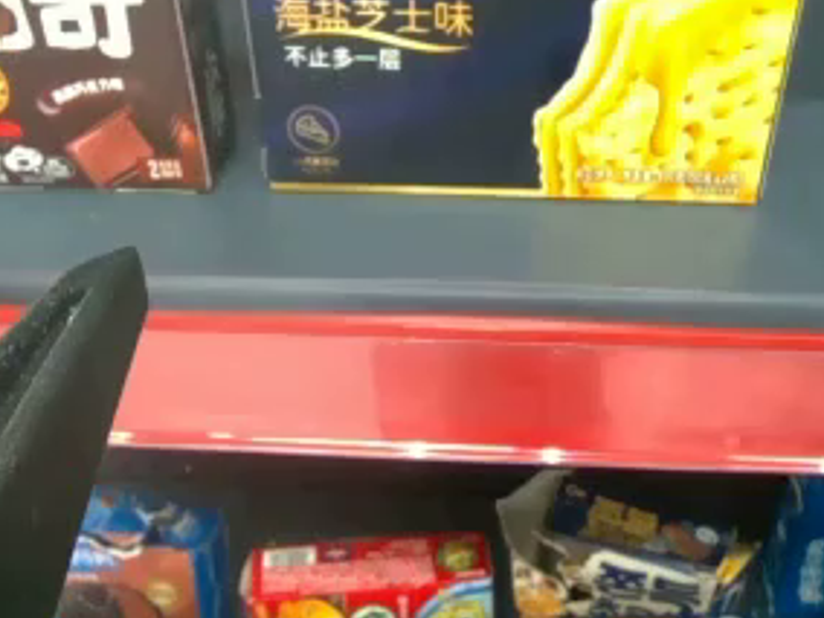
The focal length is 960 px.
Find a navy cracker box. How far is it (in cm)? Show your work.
Position in the image: (523, 13)
Opposite edges: (243, 3), (800, 21)
Size in the image = sqrt((800 - 243)^2 + (21 - 3)^2) = 557 px
Real size: about 15.6 cm
Distance from the camera = focal length * real size / size in the image = 960 * 15.6 / 557 = 26.9 cm
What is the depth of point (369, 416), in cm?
24.3
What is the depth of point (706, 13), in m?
0.264
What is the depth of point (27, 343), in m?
0.102
